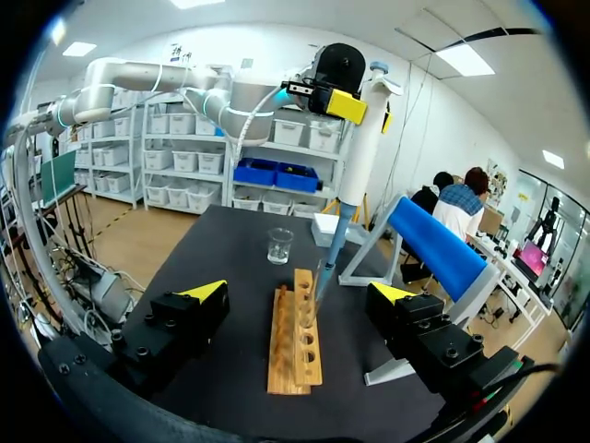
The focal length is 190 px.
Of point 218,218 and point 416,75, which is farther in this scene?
point 416,75

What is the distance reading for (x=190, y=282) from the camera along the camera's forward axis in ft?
1.269

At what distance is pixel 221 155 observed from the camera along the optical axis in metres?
1.869

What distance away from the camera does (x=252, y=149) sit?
2307 mm

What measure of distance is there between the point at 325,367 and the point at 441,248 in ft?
0.923

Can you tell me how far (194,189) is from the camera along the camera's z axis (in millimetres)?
2006

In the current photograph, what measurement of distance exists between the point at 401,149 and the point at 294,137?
1.598 m

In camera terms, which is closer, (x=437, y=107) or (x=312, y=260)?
(x=312, y=260)

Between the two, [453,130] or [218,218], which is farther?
[453,130]

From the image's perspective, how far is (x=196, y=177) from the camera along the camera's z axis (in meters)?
1.899

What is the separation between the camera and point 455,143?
90.06 inches

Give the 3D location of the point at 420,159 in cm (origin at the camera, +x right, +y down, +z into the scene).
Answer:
(181.9, -85.3, 241.0)

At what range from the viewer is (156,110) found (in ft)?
5.826

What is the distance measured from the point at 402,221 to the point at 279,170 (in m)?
1.893

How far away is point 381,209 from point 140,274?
2.969 metres

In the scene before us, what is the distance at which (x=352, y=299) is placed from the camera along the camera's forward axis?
0.443 m

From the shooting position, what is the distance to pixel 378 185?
253.6 centimetres

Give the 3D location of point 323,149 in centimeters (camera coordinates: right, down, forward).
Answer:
(23.7, -66.3, 183.5)

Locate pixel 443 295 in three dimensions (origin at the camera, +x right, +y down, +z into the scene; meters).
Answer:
(1.474, 0.808, 1.452)

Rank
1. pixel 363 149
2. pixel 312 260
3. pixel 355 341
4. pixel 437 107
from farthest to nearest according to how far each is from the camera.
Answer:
pixel 437 107 > pixel 312 260 > pixel 355 341 > pixel 363 149

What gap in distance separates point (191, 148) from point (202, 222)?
2025mm

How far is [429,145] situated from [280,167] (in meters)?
2.239

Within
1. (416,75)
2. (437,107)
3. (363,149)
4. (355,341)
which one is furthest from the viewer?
(437,107)
